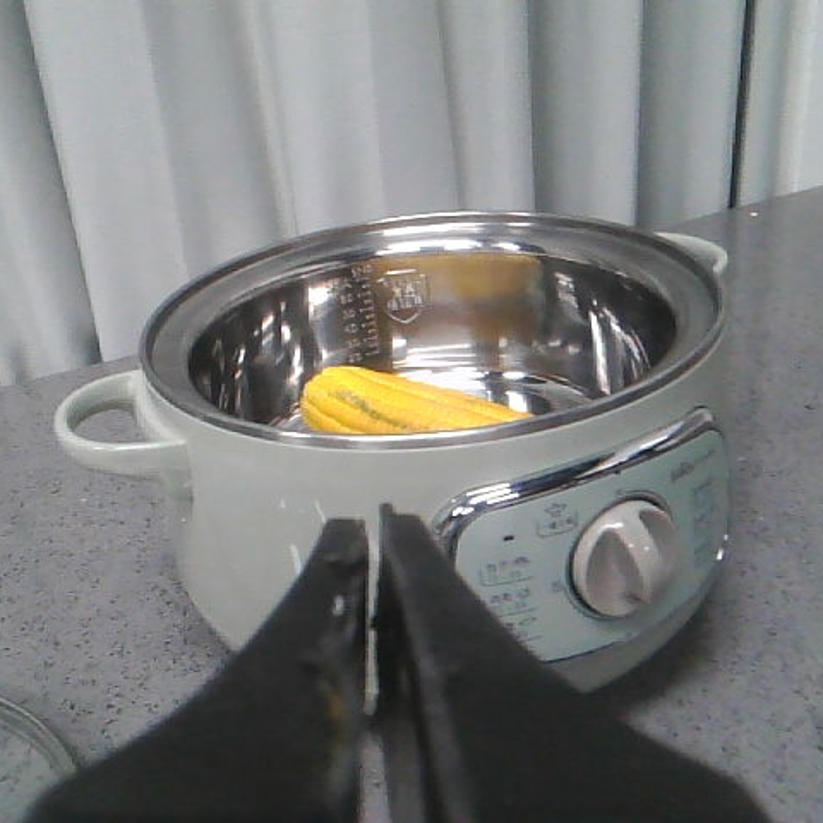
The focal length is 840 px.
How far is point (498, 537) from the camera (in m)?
0.263
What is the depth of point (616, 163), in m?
0.784
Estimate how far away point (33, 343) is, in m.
0.675
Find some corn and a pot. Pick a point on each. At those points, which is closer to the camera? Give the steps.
Corn: at (348, 398), depth ≈ 39.8 cm
Pot: at (580, 513), depth ≈ 26.6 cm
Compare the depths: 26.6 < 39.8
Closer: pot
